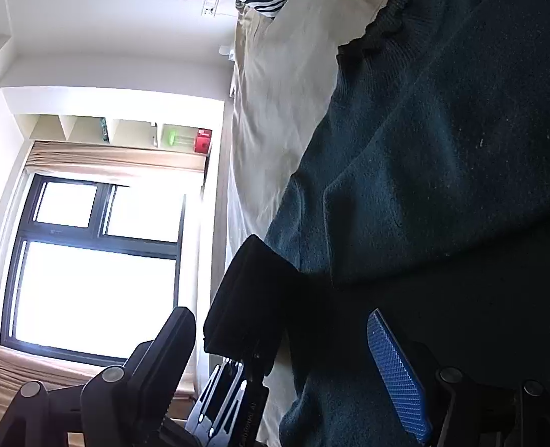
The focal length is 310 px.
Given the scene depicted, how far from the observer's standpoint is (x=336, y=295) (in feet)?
0.861

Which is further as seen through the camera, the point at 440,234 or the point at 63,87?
the point at 63,87

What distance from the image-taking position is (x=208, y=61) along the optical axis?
6.746ft

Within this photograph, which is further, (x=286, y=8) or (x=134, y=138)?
(x=134, y=138)

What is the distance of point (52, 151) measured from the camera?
218.0 centimetres

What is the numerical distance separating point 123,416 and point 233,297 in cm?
18.3

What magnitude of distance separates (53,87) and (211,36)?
47.25 inches

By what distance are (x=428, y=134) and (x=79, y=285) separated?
8.729 ft

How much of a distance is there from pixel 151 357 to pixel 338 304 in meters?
0.199

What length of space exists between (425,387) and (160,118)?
2.362m

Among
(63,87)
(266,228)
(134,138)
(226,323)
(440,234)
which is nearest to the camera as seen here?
(440,234)

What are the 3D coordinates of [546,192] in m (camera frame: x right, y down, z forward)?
(0.115, -0.014, 0.093)

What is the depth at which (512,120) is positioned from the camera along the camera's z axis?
0.362 feet

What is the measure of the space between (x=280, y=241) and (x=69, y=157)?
8.611 ft

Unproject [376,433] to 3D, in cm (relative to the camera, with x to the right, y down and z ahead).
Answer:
(7.1, 14.8, 17.3)

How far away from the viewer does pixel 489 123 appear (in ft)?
0.409

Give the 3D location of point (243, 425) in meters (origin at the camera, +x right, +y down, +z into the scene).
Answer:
(-0.022, 0.138, 0.180)

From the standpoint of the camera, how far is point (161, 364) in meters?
0.083

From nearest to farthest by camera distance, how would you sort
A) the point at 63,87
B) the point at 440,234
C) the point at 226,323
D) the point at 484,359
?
1. the point at 484,359
2. the point at 440,234
3. the point at 226,323
4. the point at 63,87

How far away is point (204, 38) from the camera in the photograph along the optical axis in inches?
73.40

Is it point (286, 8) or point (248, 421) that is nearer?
point (248, 421)

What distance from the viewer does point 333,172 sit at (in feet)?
0.959

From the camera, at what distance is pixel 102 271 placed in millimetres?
2248
